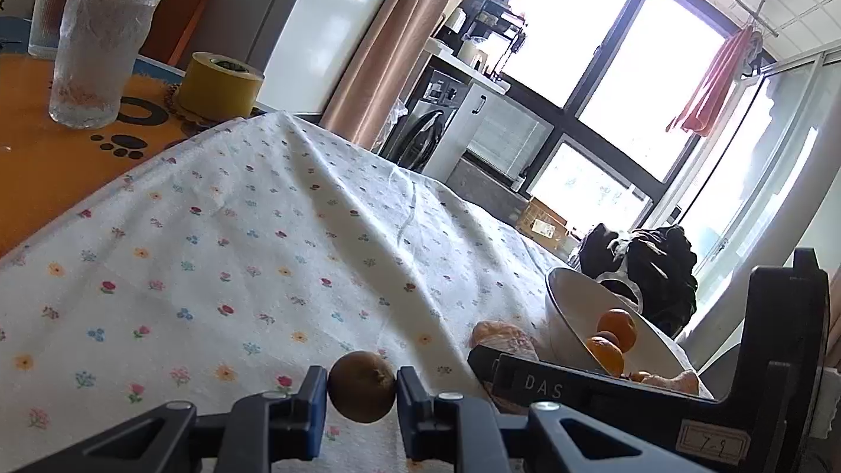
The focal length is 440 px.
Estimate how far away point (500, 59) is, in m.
2.488
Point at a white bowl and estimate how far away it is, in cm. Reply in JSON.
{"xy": [576, 300], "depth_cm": 36.9}
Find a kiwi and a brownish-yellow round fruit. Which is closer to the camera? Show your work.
Kiwi: pixel (360, 378), depth ≈ 13.7 cm
Brownish-yellow round fruit: pixel (616, 322), depth ≈ 35.6 cm
Compare the depths: 13.7 < 35.6
Closer: kiwi
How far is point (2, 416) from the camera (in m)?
0.102
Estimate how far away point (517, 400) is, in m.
0.176
